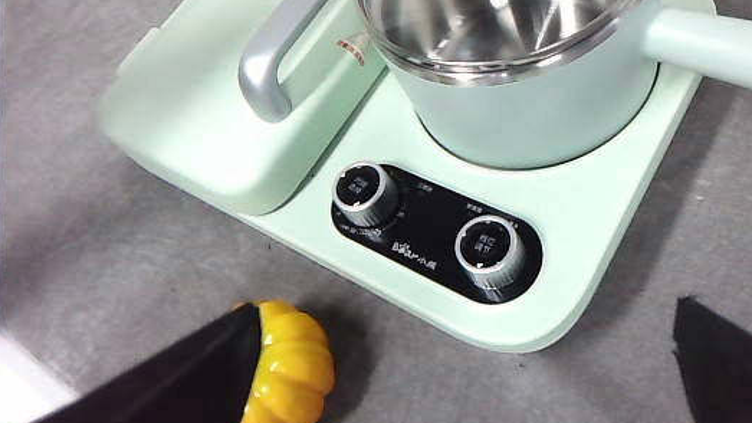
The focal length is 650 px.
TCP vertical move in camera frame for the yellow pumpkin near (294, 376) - down
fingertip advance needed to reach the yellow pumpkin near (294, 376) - 18 cm
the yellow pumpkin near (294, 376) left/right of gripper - left
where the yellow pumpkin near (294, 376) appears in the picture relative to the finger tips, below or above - below
